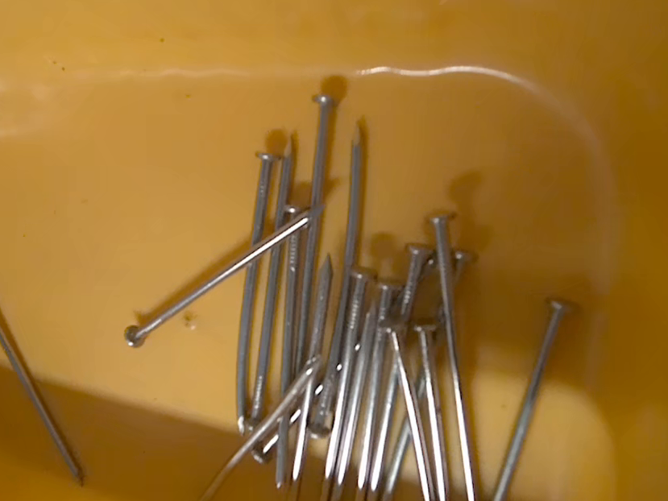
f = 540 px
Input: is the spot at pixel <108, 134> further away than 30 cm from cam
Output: no
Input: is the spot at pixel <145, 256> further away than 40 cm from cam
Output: no
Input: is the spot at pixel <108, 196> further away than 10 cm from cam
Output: yes
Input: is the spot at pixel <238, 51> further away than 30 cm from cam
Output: no
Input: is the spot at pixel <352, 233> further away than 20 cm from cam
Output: no
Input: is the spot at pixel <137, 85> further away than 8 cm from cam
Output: yes
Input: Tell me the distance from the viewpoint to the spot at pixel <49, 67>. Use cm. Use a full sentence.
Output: The spot at pixel <49, 67> has a depth from the camera of 16 cm.
